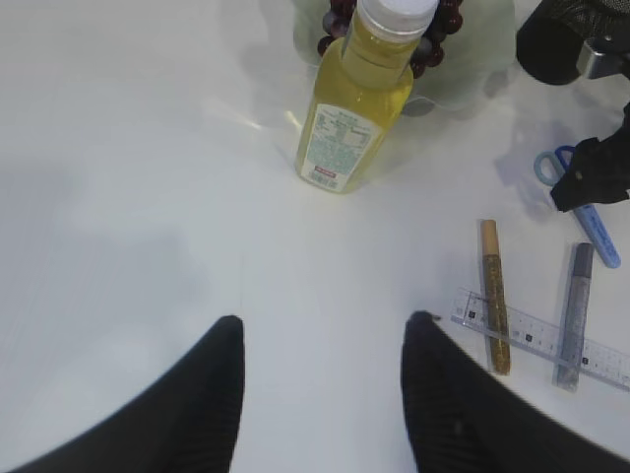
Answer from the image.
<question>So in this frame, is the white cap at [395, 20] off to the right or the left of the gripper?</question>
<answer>right</answer>
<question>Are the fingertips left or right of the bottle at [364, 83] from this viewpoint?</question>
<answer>left</answer>
